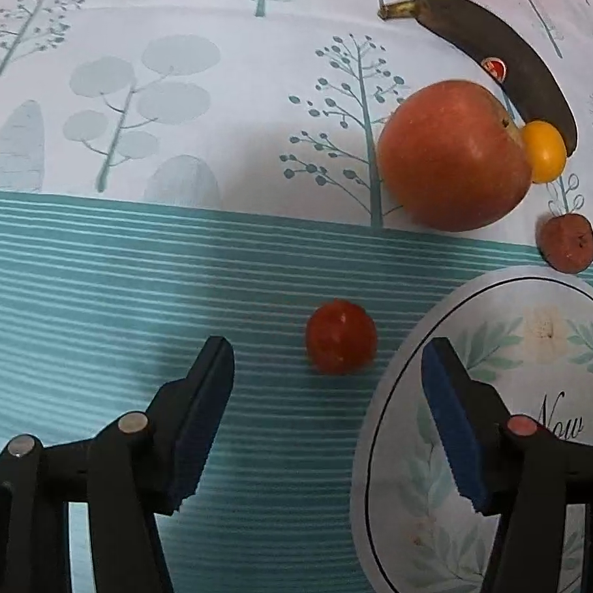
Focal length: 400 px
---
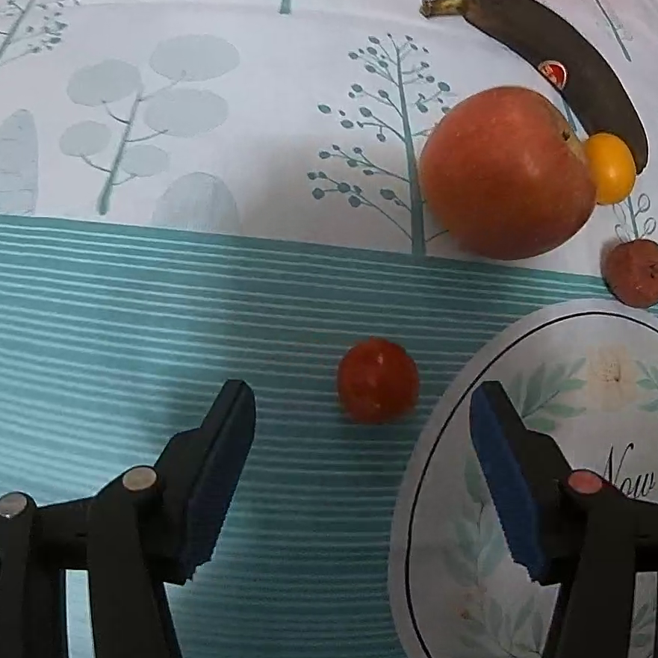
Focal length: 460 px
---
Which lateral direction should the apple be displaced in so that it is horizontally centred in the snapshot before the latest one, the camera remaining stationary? left
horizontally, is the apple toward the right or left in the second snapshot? right
